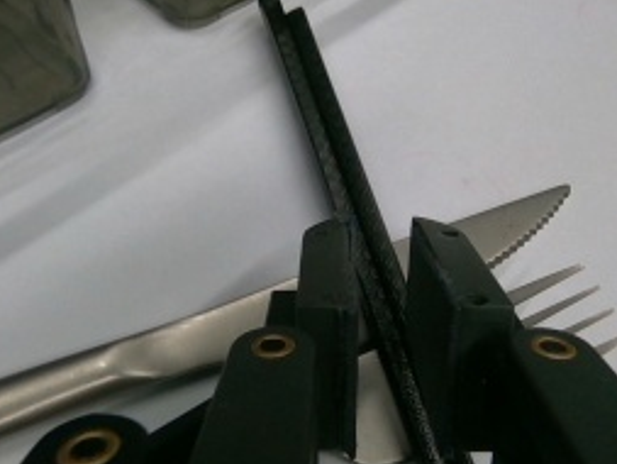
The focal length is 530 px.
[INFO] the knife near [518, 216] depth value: 147 mm
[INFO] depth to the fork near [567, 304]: 135 mm
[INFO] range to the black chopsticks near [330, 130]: 146 mm
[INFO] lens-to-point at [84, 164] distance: 141 mm
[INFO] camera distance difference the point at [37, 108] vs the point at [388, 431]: 48 mm
